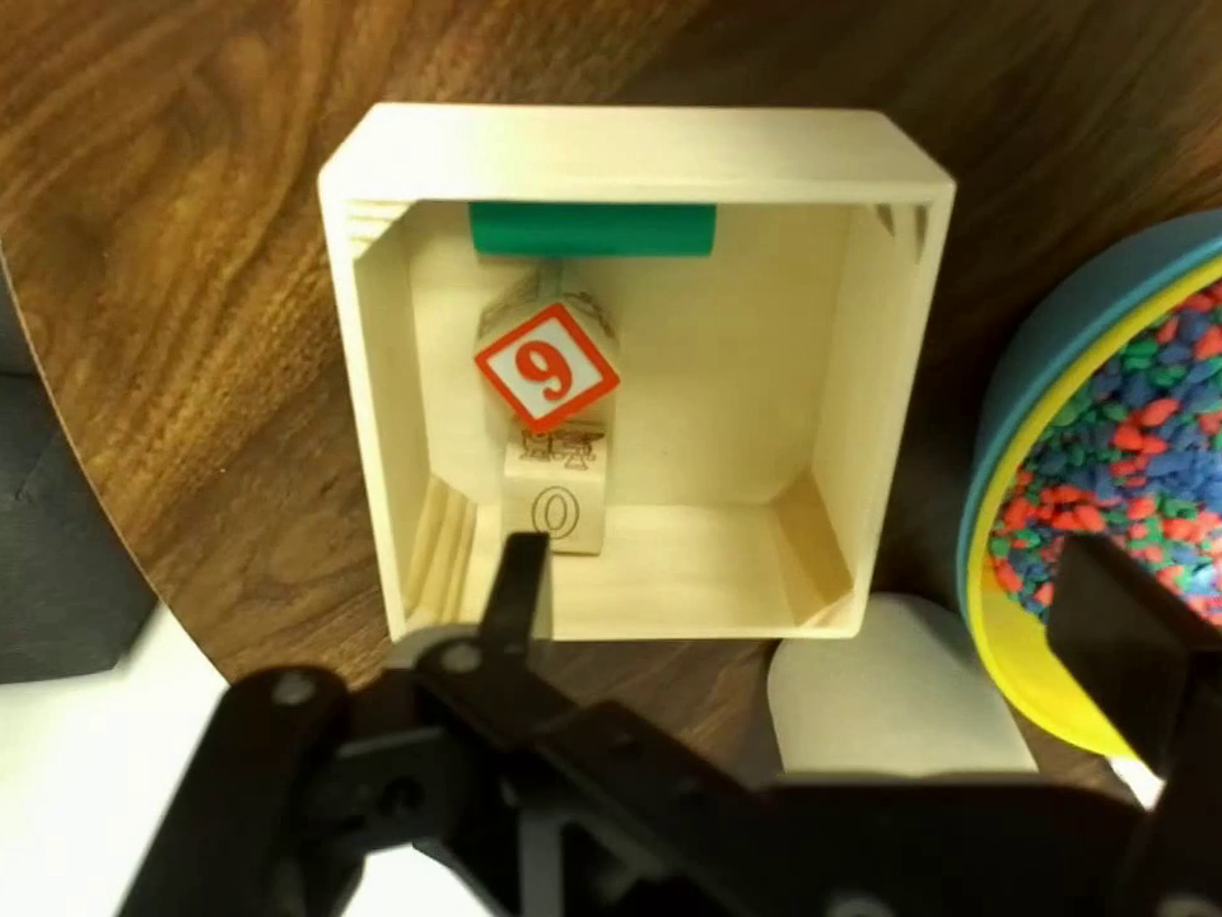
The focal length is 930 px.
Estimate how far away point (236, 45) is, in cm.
23.3
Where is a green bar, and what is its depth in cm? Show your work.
Position in the image: (589, 228)
Edge pixels: (471, 229), (714, 233)
Apparent span = √((714 - 471)² + (233 - 229)²) = 243 px
Real span ≈ 6.1 cm
Depth = focal length · real span / apparent span = 930 · 6.1 / 243 = 23.3 cm
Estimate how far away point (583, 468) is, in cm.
27.4
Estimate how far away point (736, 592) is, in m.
0.280
